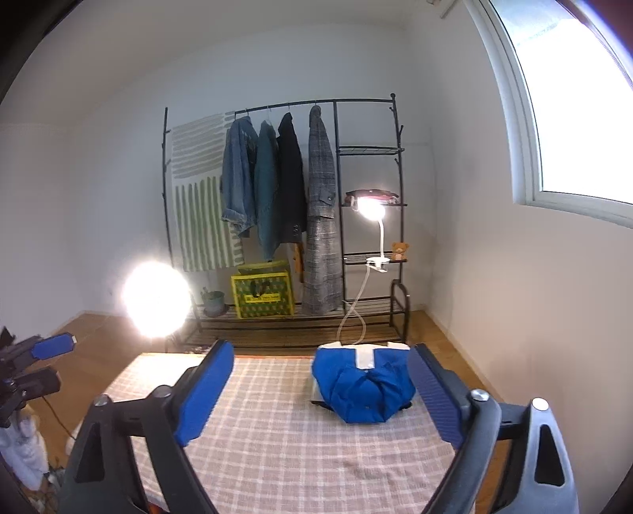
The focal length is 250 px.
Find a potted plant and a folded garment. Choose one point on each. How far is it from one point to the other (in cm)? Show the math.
Potted plant: at (213, 302), depth ≈ 144.1 cm
Folded garment: at (365, 389), depth ≈ 60.8 cm
Gap in the image plane ≈ 80.9 cm
Depth gap = 144.1 - 60.8 = 83.3 cm
Distance = √(gap in the image plane² + depth gap²) = √(80.9² + 83.3²) = 116.1 cm
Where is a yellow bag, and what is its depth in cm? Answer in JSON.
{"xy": [262, 295], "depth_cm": 136.7}
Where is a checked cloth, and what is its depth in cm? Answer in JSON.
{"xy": [276, 442], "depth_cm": 51.3}
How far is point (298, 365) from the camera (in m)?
0.823
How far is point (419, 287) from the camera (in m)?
1.867
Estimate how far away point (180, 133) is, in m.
1.148
